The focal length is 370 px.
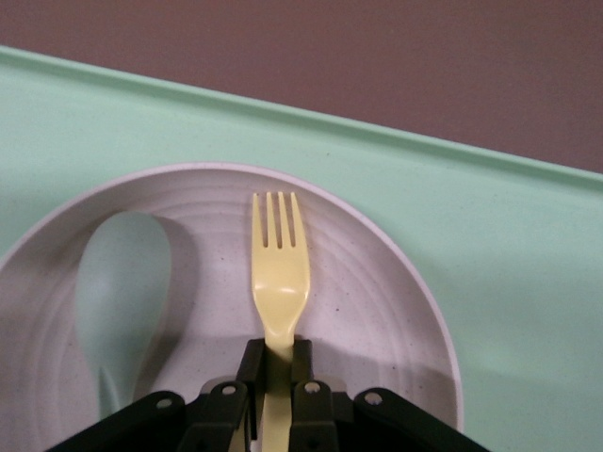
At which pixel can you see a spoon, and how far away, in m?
[122,282], 0.141 m

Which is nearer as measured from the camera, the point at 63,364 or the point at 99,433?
the point at 99,433

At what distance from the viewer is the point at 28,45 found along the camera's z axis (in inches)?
6.56

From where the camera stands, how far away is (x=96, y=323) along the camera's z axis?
139mm

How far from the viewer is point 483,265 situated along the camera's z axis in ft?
0.558

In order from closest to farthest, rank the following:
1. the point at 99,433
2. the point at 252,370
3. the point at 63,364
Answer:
the point at 99,433 → the point at 252,370 → the point at 63,364

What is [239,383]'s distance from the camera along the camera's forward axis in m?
0.120

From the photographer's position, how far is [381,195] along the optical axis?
0.169m

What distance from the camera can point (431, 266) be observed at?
169 mm

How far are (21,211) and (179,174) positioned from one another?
0.262ft

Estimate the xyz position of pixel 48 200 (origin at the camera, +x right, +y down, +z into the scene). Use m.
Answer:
(-0.116, -0.013, 0.164)

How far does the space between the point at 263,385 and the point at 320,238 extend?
0.065 meters

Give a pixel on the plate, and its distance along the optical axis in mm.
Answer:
[377,311], 164 mm

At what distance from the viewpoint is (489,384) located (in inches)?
6.68

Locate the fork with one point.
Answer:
(281,273)

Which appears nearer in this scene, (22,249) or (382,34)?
(22,249)

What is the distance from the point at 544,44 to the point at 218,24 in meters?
0.156

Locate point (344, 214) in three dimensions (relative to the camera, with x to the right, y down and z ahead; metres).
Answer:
(0.017, -0.006, 0.156)

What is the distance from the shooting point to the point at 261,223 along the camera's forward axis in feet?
0.515

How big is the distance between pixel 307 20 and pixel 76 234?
0.463ft
